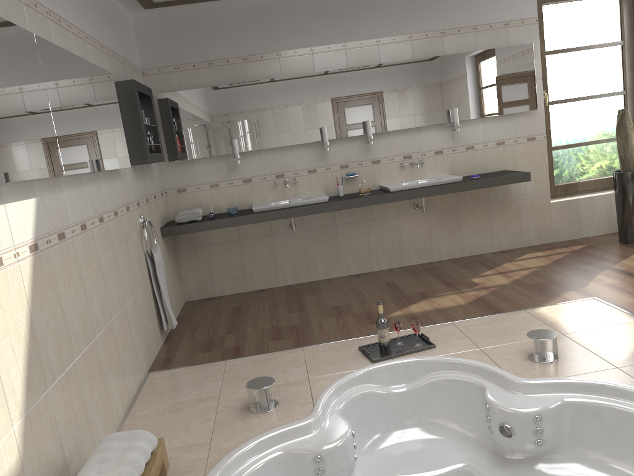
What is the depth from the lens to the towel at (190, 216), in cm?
481.9
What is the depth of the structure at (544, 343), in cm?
291.7
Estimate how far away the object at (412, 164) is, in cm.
507.7
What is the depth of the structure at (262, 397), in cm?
281.6
